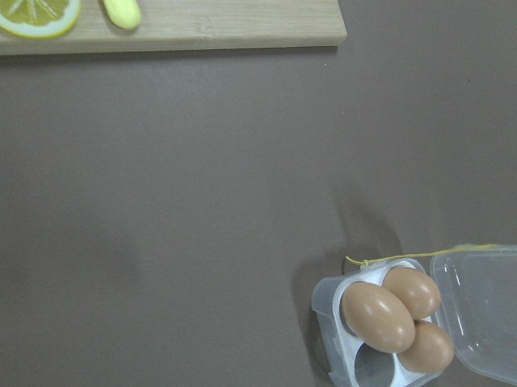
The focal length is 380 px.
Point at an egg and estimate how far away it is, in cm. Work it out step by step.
Position in the image: (376, 314)
Opposite edges: (359, 337), (396, 298)
Size in the image = √((396 - 359)² + (337 - 298)²) = 54 px
Physical size ≈ 4.0 cm
Depth = focal length × physical size / size in the image = 380 × 4.0 / 54 = 28.1 cm
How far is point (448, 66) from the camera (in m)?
0.451
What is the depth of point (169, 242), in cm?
27.9
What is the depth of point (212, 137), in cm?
30.7
